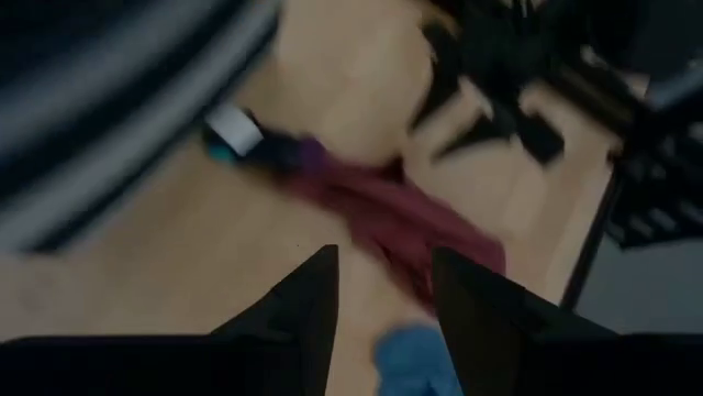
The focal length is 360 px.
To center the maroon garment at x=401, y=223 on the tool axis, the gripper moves 0.04m right and 0.10m down.
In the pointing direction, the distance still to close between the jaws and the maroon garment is 0.27m.
